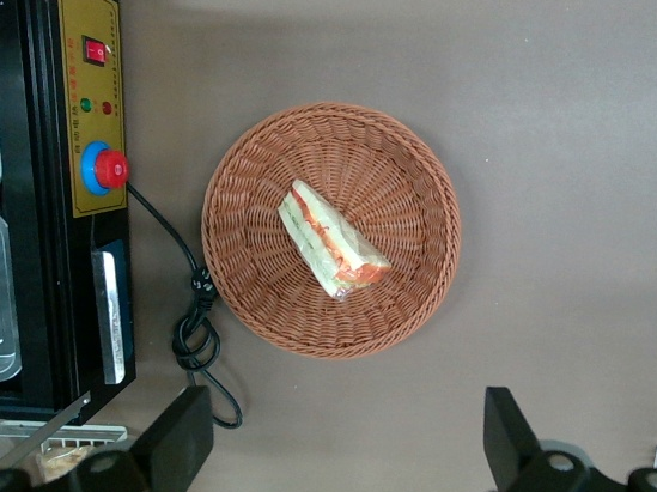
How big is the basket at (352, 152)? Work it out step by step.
True size ≈ 29.0 cm
Edges: (202, 230), (460, 230)
Size in pixels = 460 - 202 = 258 px
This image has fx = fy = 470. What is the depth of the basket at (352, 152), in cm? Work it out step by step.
Depth = focal length × true size / size in pixels = 470 × 29.0 / 258 = 52.8 cm
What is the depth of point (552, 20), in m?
0.523
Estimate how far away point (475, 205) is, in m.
0.566
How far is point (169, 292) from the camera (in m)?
0.595
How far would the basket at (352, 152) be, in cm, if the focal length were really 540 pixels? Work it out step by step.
Depth = focal length × true size / size in pixels = 540 × 29.0 / 258 = 60.7 cm
